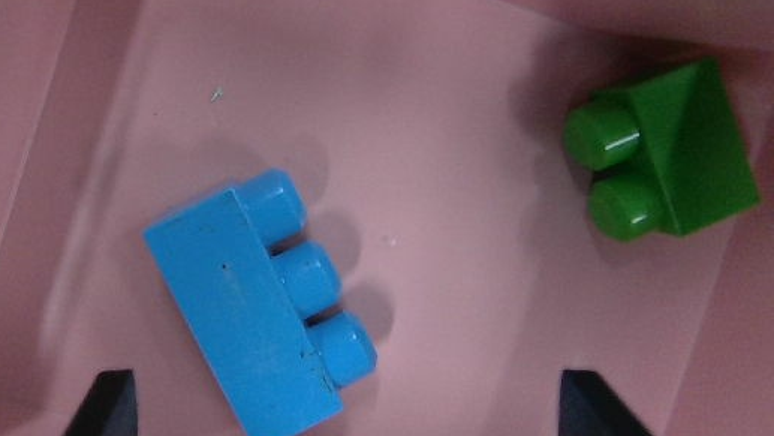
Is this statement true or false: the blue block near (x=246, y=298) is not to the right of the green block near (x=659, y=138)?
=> True
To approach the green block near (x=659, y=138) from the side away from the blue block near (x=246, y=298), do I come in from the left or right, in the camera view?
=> Right
